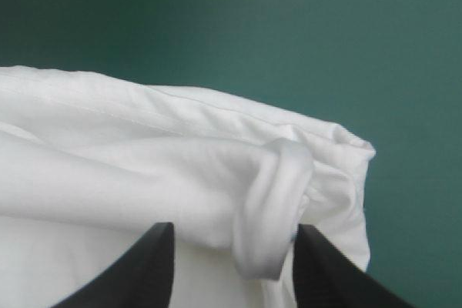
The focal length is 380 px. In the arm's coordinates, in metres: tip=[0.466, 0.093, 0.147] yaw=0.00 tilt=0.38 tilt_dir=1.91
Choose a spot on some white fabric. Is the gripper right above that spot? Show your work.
White fabric: pixel (95, 157)
Where the gripper would land: (237, 240)
Error right in the picture ≈ -0.066 m
Error up in the picture ≈ 0.027 m
Picture right, in the arm's axes = (cos(yaw), sin(yaw)) = (cos(0.00), sin(0.00)) = (1.000, 0.000)
Picture up, in the arm's axes = (-sin(yaw), cos(yaw)) = (0.000, 1.000)
Move = error right × picture right + error up × picture up = -0.066 × (1.000, 0.000) + 0.027 × (0.000, 1.000) = (-0.066, 0.027) m
New position = tip + move = (0.466, 0.093) + (-0.066, 0.027) = (0.400, 0.120) m
Distance to move = √((-0.066)² + 0.027²) = 0.071 m
Lined up (within 0.02 m)? 0.071 ≥ 0.02, so no
